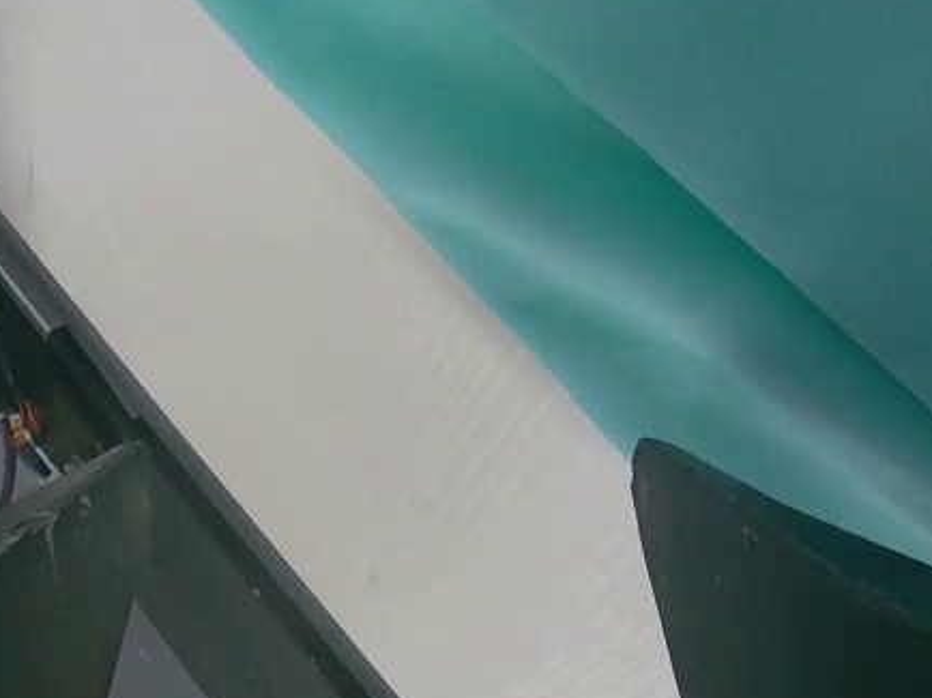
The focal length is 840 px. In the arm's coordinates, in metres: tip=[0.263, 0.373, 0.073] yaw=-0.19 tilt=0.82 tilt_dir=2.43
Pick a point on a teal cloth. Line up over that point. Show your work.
Teal cloth: pixel (679, 95)
Where the gripper would land: (560, 357)
Error right in the picture ~ 0.018 m
Error up in the picture ~ 0.058 m
Picture right, in the arm's axes = (cos(yaw), sin(yaw)) = (cos(-0.19), sin(-0.19)) = (0.982, -0.189)
Picture up, in the arm's axes = (-sin(yaw), cos(yaw)) = (0.189, 0.982)
Move = error right * picture right + error up * picture up = 0.018 * (0.982, -0.189) + 0.058 * (0.189, 0.982) = (0.029, 0.054) m
Target = tip + move = (0.263, 0.373) + (0.029, 0.054) = (0.292, 0.427) m
Distance to move = sqrt(0.029**2 + 0.054**2) = 0.061 m
Lined up to begin with (within 0.02 m)? 0.061 >= 0.02, so no
